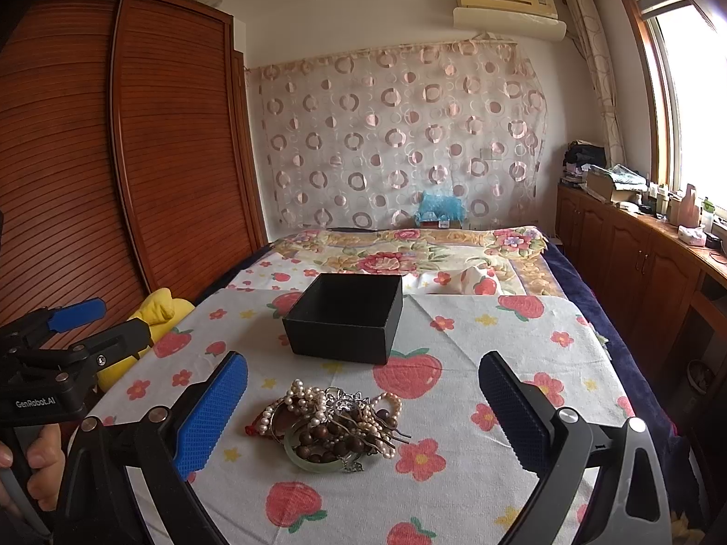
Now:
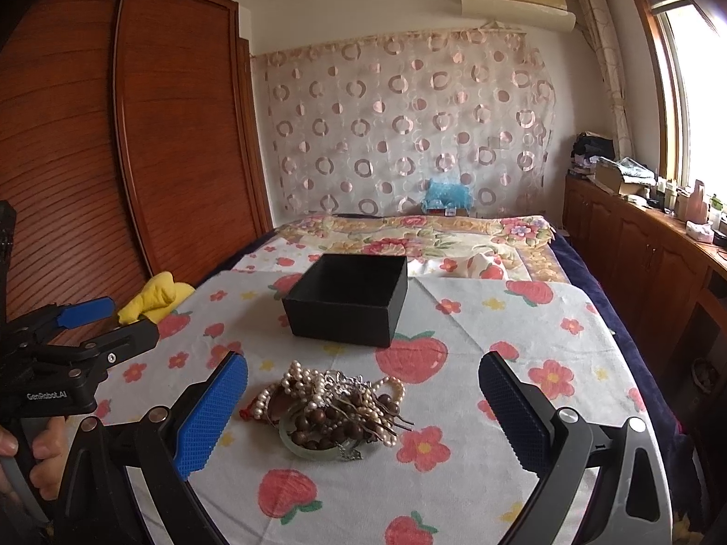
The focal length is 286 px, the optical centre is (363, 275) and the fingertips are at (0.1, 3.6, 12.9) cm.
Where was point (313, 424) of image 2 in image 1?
[316, 439]
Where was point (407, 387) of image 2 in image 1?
[404, 402]
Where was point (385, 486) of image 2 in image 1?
[386, 495]
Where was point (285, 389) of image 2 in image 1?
[288, 407]
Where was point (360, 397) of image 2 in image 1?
[360, 413]
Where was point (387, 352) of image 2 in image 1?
[384, 370]
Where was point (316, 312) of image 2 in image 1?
[316, 332]
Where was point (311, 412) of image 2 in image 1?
[314, 428]
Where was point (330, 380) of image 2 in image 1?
[331, 397]
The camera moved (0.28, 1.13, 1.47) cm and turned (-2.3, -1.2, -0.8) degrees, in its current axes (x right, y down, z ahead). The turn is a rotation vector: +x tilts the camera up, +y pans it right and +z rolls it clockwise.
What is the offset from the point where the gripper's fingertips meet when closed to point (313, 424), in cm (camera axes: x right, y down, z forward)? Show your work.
In image 1: (316, 439)
Lens distortion: too large to triangulate
Depth by eye: about 21.0 cm
Right of the camera: about -4.1 cm
Down from the camera: about 12.3 cm
From the fingertips = (right, down, depth) - fingertips = (-4.1, 12.3, 21.0) - (0.1, 3.6, 12.9) = (-4.2, 8.7, 8.1) cm
If I closed now, would that point be between the fingertips? no
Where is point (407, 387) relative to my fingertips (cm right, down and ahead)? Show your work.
In image 1: (404, 402)
Lens distortion: small
With the camera's turn undone = (404, 402) rotated by (2.3, 1.2, 0.8) degrees = (408, 389)
Disparity in y = 389 - 387 = 2 px, too small to triangulate
Depth by eye: about 26.1 cm
Right of the camera: about 4.3 cm
Down from the camera: about 10.9 cm
From the fingertips = (right, down, depth) - fingertips = (4.3, 10.9, 26.1) - (0.1, 3.6, 12.9) = (4.2, 7.3, 13.2) cm
If I closed now, would that point be between the fingertips? no
